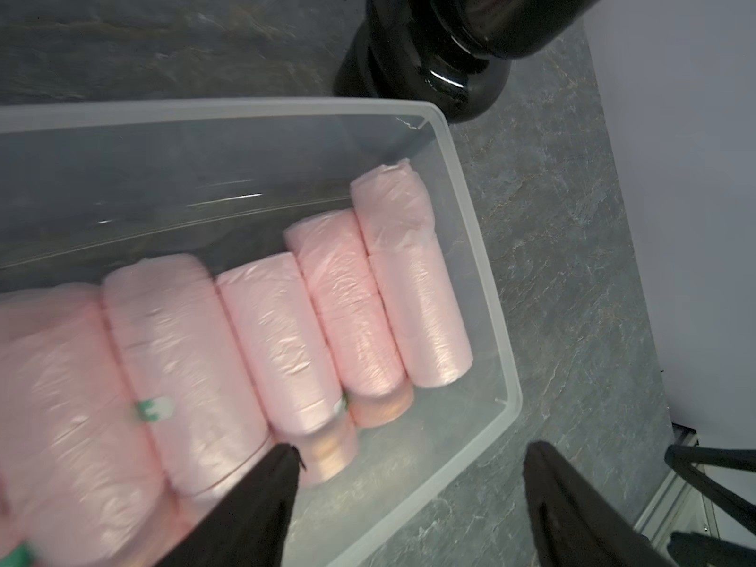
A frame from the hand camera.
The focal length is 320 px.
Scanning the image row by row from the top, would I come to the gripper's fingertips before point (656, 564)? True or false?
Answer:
True.
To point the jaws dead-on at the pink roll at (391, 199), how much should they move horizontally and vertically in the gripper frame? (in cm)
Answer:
The gripper should go 0.8 centimetres left and 4.3 centimetres up.
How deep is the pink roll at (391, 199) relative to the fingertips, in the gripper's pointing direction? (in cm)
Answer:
12.5 centimetres in the pointing direction.
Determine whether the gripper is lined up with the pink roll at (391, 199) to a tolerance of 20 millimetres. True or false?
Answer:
False
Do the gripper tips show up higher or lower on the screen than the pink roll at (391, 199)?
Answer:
The gripper tips are lower in the photo.
